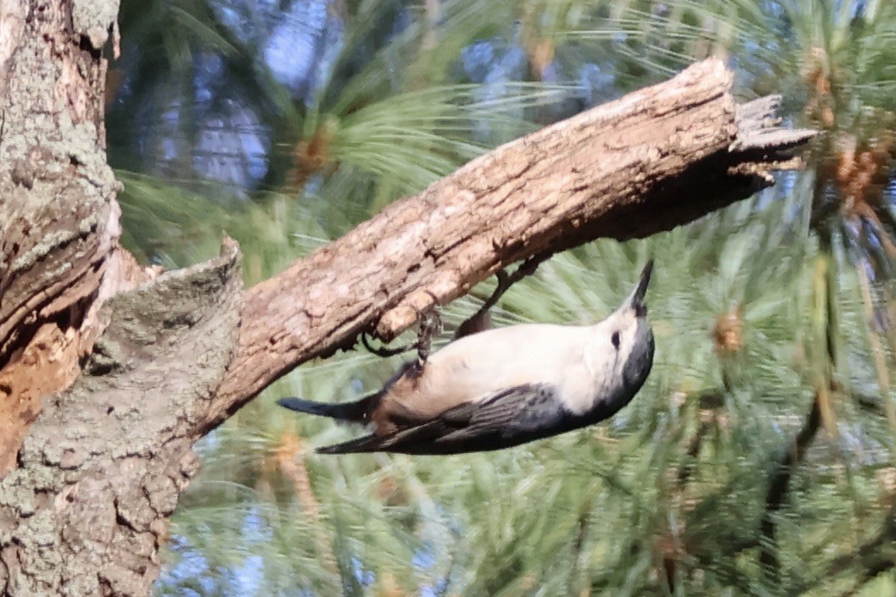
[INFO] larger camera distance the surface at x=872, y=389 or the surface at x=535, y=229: The surface at x=872, y=389.
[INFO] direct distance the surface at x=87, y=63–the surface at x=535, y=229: 15 centimeters.
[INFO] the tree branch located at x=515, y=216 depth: 48 centimeters.
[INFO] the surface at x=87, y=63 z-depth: 45 centimeters.
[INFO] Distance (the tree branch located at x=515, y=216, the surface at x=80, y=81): 14 centimeters.
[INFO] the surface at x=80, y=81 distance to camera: 44 centimeters.
